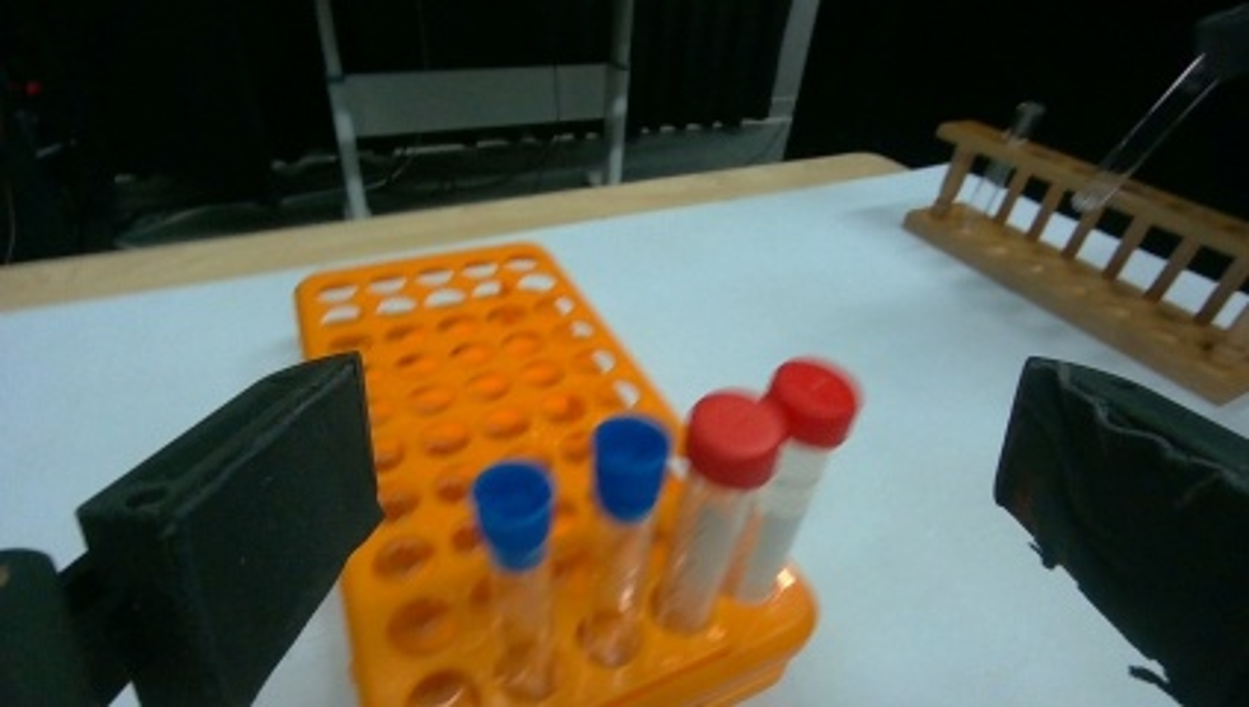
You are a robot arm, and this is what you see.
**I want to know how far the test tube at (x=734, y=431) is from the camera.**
Roughly 133 mm.

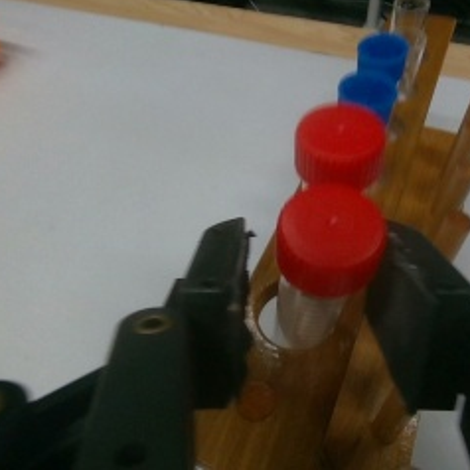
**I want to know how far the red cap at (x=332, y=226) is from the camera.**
Roughly 67 mm.

